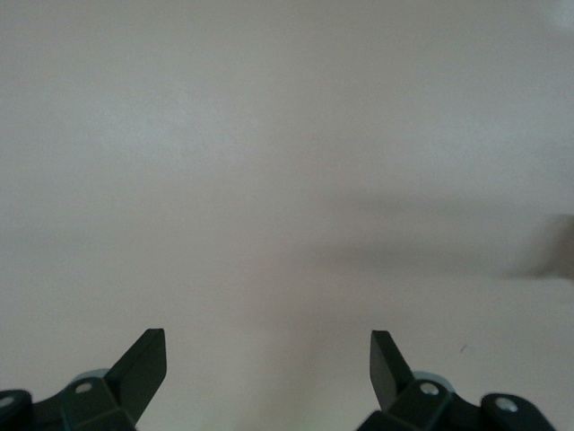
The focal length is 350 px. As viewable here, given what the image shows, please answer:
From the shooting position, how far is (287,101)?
0.572m

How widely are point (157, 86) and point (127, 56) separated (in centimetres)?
6.5

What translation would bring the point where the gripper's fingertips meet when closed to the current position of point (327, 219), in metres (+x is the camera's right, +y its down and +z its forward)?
(0.077, -0.062, 0.443)

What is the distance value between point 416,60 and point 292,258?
15.32 inches

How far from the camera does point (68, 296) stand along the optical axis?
2.037 feet

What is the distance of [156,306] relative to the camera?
2.060ft

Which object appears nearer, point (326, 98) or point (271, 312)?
point (326, 98)

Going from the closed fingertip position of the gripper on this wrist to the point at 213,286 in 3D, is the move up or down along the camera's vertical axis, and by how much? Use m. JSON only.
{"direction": "down", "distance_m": 0.059}

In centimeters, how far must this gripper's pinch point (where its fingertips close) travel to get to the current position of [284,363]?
53.1

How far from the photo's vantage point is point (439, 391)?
0.334 feet

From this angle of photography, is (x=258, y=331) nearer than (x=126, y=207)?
No

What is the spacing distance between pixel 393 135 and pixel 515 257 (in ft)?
1.041

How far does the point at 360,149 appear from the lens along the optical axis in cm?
58.8

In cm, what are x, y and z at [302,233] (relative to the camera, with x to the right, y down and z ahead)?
(2.3, 2.5, 61.0)

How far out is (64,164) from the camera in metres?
0.581

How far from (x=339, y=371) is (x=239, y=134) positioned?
0.471 meters

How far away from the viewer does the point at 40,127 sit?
570 millimetres

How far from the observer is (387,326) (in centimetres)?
64.3

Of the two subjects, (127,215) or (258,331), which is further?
(258,331)

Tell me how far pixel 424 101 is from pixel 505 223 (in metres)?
0.261

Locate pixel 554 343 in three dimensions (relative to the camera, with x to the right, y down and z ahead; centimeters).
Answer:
(50.3, 23.5, 65.4)

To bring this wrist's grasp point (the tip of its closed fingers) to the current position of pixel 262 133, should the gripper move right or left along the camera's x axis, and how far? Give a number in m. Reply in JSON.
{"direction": "left", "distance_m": 0.035}

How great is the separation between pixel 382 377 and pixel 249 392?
605 millimetres

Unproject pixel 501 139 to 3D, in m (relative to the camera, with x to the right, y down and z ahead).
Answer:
(0.363, -0.136, 0.590)

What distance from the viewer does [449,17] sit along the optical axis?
0.555m
